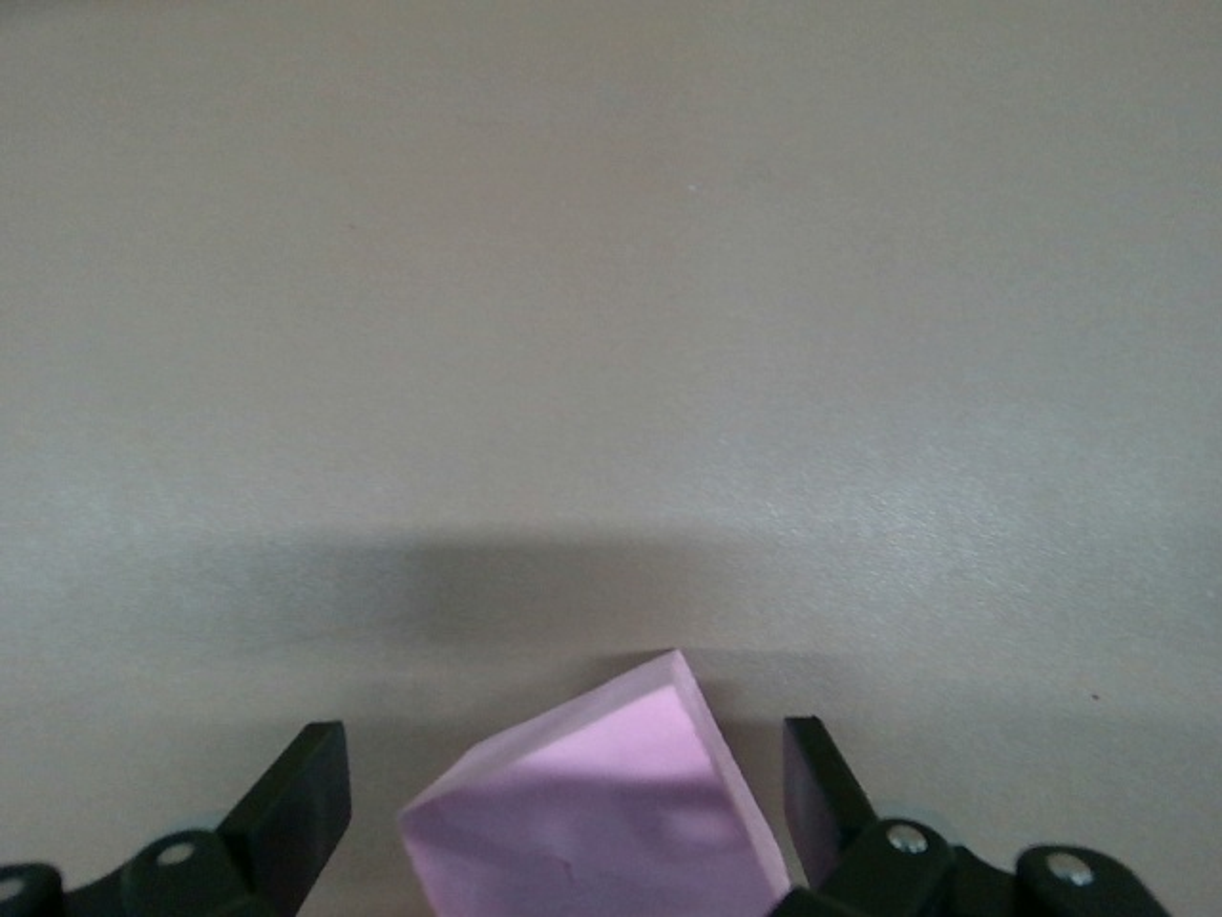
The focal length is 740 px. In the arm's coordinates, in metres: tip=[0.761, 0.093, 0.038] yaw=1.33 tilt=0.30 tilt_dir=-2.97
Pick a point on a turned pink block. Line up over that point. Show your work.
Turned pink block: pixel (594, 824)
Where the gripper would land: (567, 730)
Offset right in the picture ~ 0.008 m
Offset up in the picture ~ -0.016 m
Picture right, in the arm's axes = (cos(yaw), sin(yaw)) = (cos(1.33), sin(1.33)) = (0.238, 0.971)
Picture up, in the arm's axes = (-sin(yaw), cos(yaw)) = (-0.971, 0.238)
Move = offset right * picture right + offset up * picture up = 0.008 * (0.238, 0.971) + (-0.016) * (-0.971, 0.238) = (0.017, 0.004) m
Goal = tip + move = (0.761, 0.093) + (0.017, 0.004) = (0.778, 0.097) m
Distance to move = sqrt(0.017**2 + 0.004**2) = 0.017 m
Lined up before the move (within 0.02 m)? 0.017 < 0.02, so yes
